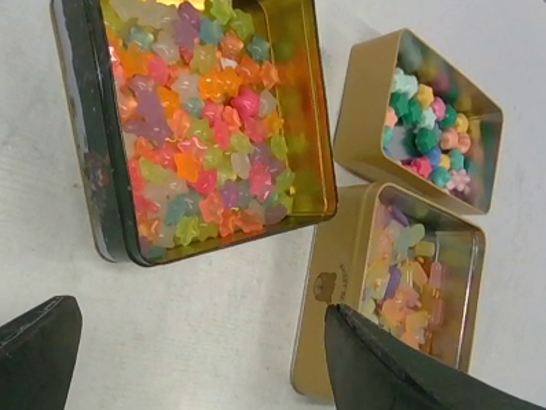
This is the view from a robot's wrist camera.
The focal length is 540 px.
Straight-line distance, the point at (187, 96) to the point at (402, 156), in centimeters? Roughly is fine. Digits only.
26
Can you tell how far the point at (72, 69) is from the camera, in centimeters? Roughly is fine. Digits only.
31
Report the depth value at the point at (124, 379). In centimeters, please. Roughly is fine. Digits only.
34
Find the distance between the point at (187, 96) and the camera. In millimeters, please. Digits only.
366
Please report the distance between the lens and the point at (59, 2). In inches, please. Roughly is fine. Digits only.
12
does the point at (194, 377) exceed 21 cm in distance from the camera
Yes.
